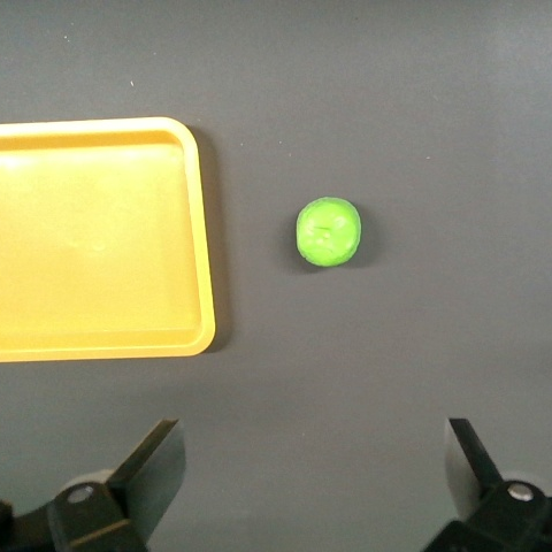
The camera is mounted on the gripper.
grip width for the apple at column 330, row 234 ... 6.6 cm
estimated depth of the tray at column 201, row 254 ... 49.2 cm
